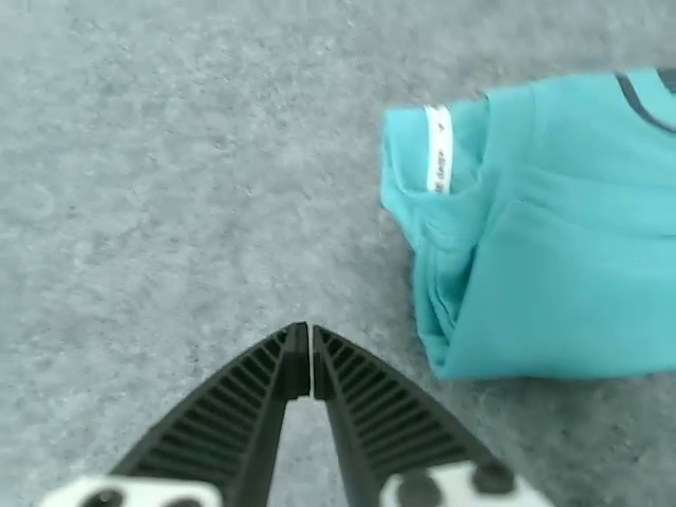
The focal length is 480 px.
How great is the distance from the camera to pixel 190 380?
0.218m

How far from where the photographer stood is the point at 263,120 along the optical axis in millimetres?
234

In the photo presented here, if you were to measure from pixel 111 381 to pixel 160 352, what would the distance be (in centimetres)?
2.5

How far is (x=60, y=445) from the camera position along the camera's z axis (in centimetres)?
21.6

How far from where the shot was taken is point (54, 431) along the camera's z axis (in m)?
0.217

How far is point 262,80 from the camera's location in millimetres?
237

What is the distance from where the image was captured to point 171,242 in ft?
0.743

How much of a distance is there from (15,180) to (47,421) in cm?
11.4

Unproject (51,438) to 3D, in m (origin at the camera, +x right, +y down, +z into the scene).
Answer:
(-0.125, 0.085, 0.217)

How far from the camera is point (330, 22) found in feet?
0.791

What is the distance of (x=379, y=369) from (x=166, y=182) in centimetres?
16.1

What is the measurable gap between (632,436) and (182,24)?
0.906 ft

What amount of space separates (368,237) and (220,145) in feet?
0.276

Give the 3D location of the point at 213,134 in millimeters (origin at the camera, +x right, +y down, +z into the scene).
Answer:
(-56, -55, 234)

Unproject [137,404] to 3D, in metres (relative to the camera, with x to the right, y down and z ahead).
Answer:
(-0.086, 0.070, 0.217)

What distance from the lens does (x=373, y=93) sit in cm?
23.6

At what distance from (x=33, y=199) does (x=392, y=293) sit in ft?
0.575

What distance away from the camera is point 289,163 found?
0.231 metres
